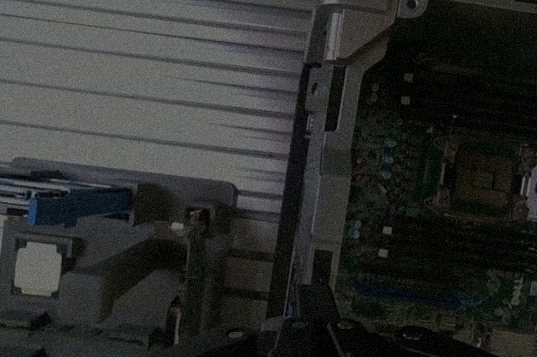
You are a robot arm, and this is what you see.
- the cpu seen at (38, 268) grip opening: 42 mm
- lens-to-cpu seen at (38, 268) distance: 348 mm
